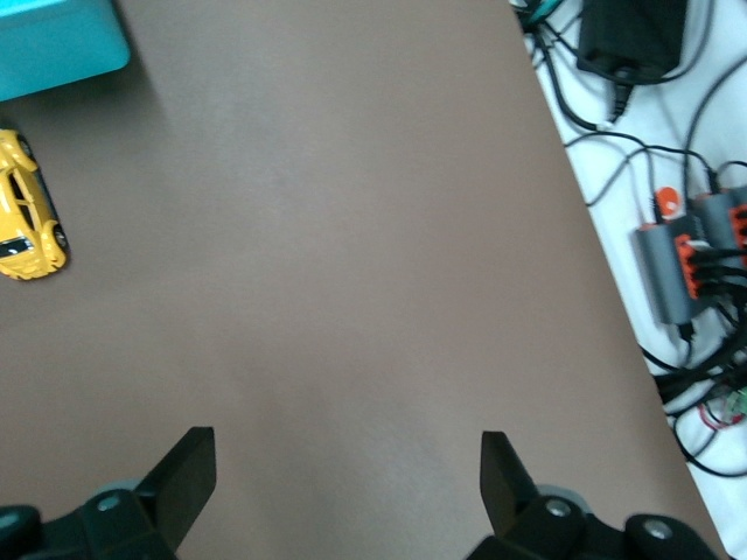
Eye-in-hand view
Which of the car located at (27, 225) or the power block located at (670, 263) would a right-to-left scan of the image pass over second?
the car
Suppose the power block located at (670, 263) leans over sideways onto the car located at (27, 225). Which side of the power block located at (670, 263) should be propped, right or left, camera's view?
left
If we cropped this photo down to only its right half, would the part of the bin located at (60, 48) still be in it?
no
